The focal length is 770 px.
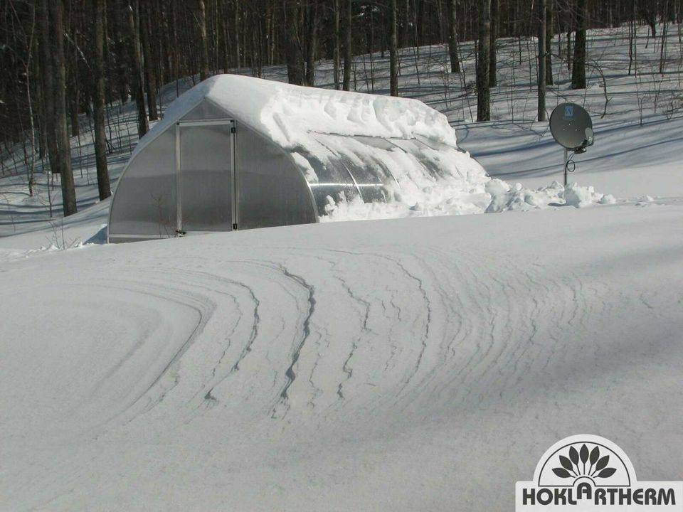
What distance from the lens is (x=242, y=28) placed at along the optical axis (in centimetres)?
4403

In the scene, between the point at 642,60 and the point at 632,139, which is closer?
the point at 632,139

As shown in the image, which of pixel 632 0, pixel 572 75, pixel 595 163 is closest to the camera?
pixel 595 163

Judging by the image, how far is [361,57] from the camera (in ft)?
127

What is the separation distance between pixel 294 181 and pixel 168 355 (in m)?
6.08

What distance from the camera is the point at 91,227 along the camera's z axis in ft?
41.8

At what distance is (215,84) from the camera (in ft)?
34.1

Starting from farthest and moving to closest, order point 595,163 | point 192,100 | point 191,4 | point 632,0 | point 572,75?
point 191,4 → point 632,0 → point 572,75 → point 595,163 → point 192,100

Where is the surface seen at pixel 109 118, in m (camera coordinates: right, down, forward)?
(-10.05, -5.98, 33.31)

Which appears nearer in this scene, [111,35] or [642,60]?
[642,60]

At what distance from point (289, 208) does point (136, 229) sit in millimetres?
2352

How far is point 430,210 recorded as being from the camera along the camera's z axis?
10.1m

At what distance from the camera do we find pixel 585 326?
10.8 ft

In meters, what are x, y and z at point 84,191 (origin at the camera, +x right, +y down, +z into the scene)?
(-7.57, -1.90, 22.59)

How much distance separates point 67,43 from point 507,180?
1910cm

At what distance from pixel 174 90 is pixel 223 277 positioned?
1292 inches

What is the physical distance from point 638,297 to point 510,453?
54.0 inches

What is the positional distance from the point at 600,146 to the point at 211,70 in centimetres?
2563

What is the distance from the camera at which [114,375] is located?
3.66 metres

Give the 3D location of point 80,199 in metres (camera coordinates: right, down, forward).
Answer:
(-7.41, -1.60, 21.73)

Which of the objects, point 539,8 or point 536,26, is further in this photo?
point 536,26

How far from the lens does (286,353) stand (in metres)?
3.56

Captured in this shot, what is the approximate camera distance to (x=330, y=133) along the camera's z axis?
443 inches
